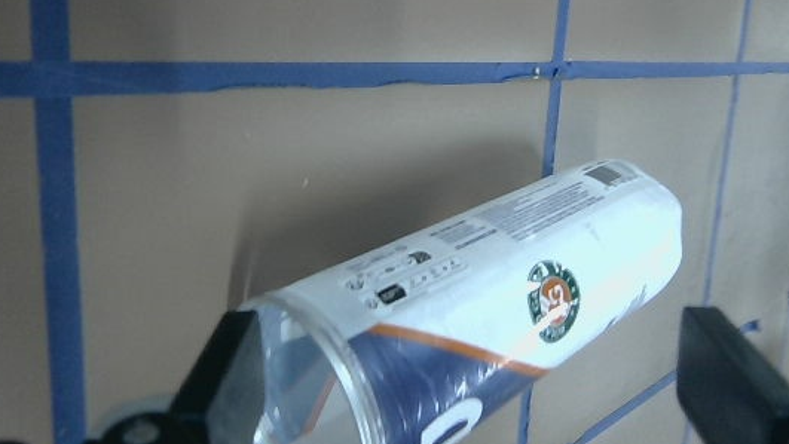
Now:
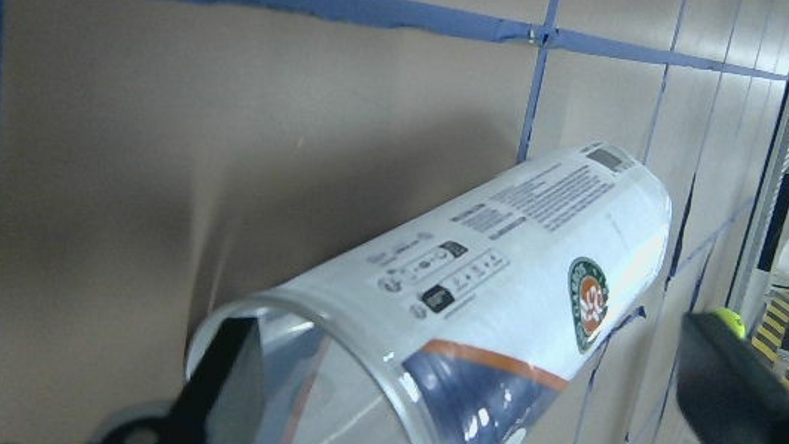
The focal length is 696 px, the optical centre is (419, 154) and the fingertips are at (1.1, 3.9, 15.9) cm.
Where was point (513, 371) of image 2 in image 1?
[455, 351]
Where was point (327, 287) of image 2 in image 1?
[309, 287]
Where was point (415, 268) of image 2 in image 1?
[381, 272]
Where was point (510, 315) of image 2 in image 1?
[457, 307]
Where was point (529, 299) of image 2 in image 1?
[480, 295]
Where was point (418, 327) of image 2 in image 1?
[367, 315]
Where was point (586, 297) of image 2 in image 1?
[548, 294]
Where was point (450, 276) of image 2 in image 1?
[408, 278]
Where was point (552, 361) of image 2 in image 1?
[503, 346]
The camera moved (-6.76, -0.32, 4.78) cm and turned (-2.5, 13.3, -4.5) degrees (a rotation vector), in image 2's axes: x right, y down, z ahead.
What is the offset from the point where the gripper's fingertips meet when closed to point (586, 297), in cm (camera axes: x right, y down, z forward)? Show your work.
In image 1: (548, 294)
Lens distortion: small
With the camera's turn undone = (548, 294) rotated by (2.5, -13.3, 4.5) degrees = (375, 264)
Shift in x = 375 - 586 = -211 px
Pixels from centre = 375 - 419 = -44 px
Depth = (focal length * move right - pixels from centre * move ahead) / shift = (696 * (-6.76) - (-44) * 4.78) / (-211) = (-4704.96 - (-210.32)) / (-211) = -4494.64 / (-211) = 21.3 cm
Right of the camera = (x - centre x) * depth / focal length = (586 - 419) * 21.3 / 696 = 5.1 cm
Down from the camera = (y - centre y) * depth / focal length = (297 - 154) * 21.3 / 696 = 4.4 cm
Offset = (right, down, depth) - fingertips = (5.1, 4.4, 21.3) - (1.1, 3.9, 15.9) = (4.0, 0.5, 5.4) cm
Between the fingers? no
